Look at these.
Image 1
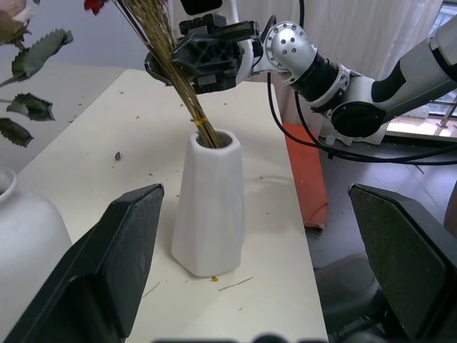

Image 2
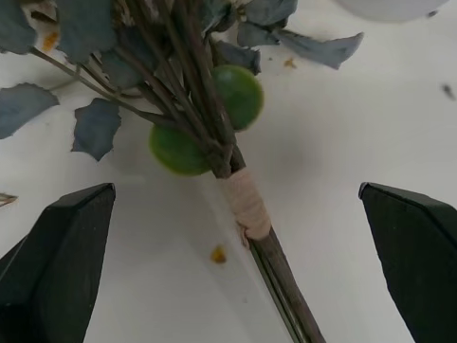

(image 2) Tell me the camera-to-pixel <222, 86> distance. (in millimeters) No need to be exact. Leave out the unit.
136
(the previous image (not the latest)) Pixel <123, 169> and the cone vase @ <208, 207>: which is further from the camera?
pixel <123, 169>
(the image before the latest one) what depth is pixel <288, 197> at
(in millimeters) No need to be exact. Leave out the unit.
379
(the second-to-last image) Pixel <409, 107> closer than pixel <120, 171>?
yes
